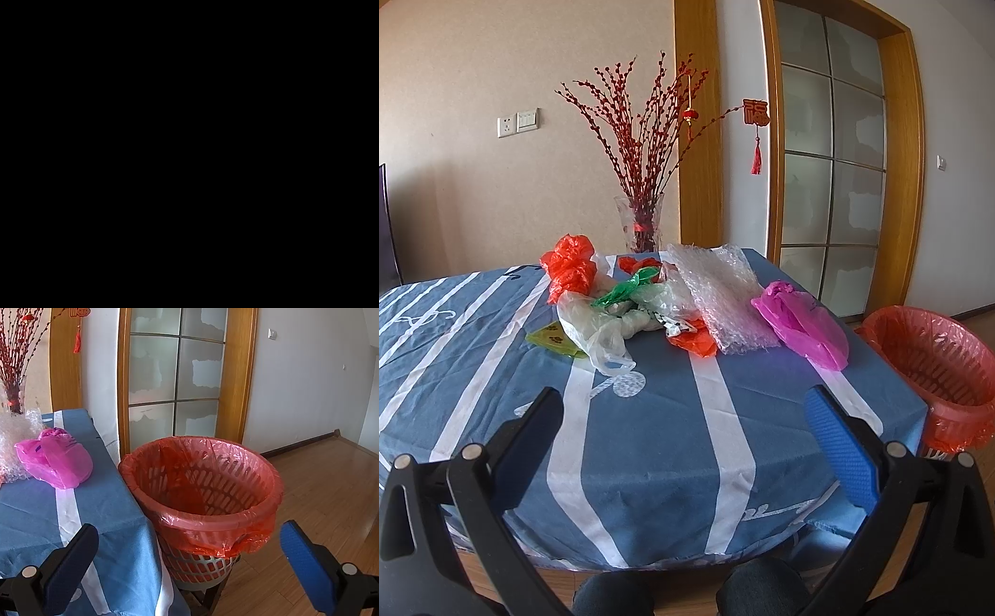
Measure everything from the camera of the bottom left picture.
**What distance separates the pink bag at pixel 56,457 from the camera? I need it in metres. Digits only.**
0.289

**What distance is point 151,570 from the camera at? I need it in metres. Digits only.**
0.265

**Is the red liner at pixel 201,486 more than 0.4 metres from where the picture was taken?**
yes

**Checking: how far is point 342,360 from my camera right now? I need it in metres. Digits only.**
2.417

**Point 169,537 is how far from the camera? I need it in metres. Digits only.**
0.287

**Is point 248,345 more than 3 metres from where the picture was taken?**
no

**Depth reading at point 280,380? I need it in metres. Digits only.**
1.819

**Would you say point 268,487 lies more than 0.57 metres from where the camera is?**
no

